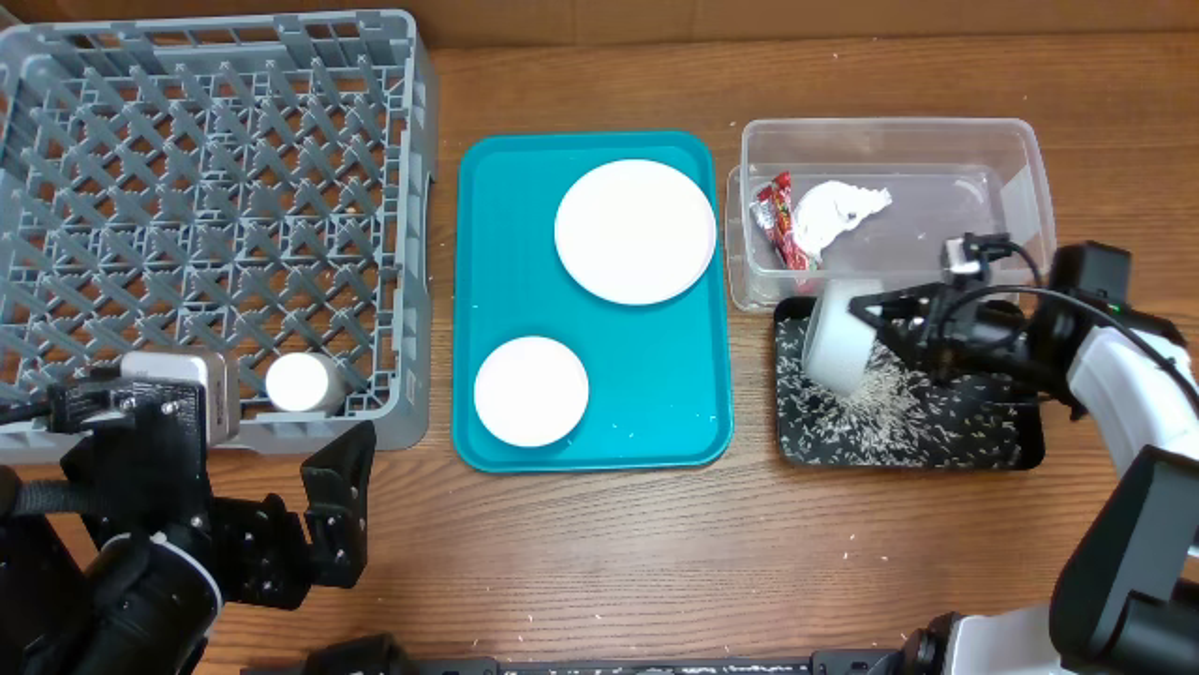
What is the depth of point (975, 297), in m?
0.707
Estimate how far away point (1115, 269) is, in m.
0.692
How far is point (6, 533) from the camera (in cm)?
28.1
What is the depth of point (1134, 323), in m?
0.614
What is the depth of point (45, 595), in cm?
29.4
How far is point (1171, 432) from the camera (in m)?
0.488
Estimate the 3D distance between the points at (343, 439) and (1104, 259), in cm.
61.1
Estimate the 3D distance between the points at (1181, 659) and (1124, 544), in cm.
6.3
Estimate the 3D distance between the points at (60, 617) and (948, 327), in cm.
63.6
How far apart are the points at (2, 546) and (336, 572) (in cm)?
16.1
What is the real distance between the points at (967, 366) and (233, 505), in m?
0.596
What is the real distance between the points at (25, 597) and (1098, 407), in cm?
60.6
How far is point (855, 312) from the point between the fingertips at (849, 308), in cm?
0.9
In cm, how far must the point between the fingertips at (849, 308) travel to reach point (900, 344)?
5.9
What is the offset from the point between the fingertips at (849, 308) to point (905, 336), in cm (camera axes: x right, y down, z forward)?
3.7, 2.6, -4.1
